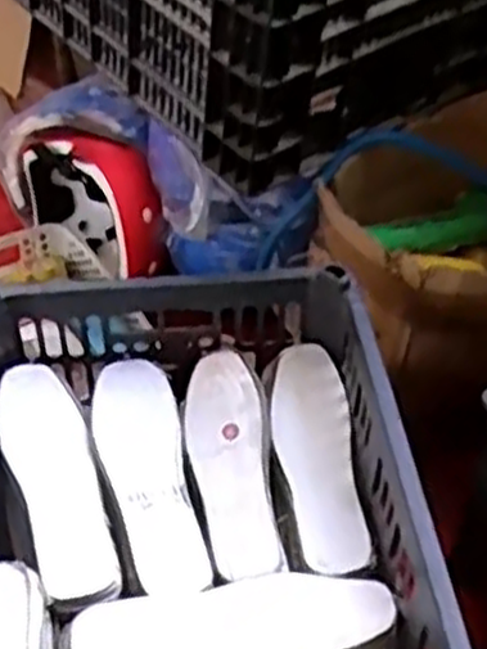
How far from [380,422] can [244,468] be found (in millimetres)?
130

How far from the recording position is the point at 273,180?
3.011 ft

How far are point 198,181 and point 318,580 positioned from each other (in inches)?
18.01

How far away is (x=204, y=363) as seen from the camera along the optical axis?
2.843 feet

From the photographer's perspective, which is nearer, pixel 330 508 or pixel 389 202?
pixel 330 508

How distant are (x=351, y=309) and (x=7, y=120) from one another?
0.61 metres

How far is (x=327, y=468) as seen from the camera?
0.80m

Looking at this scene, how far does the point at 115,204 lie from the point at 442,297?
17.00 inches

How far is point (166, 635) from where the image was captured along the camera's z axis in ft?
2.21

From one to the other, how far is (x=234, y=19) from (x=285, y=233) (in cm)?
26.1

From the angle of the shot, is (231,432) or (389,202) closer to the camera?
(231,432)

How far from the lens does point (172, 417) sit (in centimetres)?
83.3

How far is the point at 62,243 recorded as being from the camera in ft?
3.92

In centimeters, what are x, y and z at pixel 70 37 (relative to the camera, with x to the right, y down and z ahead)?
(-19.3, -31.9, 104.2)

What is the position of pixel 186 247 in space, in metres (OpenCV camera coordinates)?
(-0.062, -0.084, 1.036)

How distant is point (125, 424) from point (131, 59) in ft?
1.25

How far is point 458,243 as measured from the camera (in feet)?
3.34

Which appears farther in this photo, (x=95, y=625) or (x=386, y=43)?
(x=386, y=43)

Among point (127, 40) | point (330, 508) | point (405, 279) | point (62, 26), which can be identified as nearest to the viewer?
point (330, 508)

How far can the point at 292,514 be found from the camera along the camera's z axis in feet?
2.60

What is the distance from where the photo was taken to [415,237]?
99.0 cm

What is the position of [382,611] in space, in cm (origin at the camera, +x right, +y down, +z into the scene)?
(9.7, 20.0, 67.8)

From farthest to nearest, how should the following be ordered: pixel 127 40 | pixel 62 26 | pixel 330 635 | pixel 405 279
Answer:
pixel 62 26
pixel 127 40
pixel 405 279
pixel 330 635
